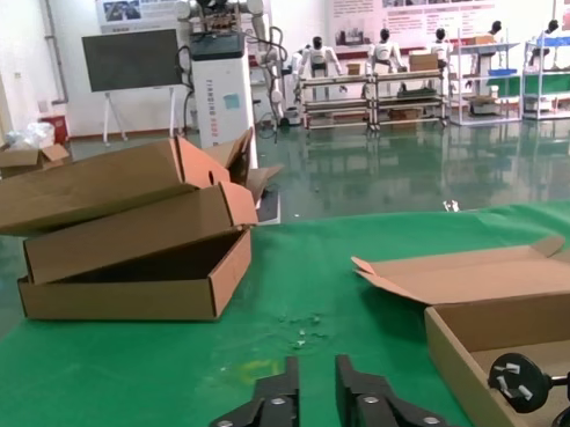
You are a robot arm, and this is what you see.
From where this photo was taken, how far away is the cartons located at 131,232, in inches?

21.3

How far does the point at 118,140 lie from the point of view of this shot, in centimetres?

646.3

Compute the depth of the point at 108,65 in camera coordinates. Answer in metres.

6.185

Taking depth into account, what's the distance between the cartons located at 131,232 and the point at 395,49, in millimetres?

5978

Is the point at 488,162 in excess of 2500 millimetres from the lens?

yes

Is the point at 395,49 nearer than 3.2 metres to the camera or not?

no

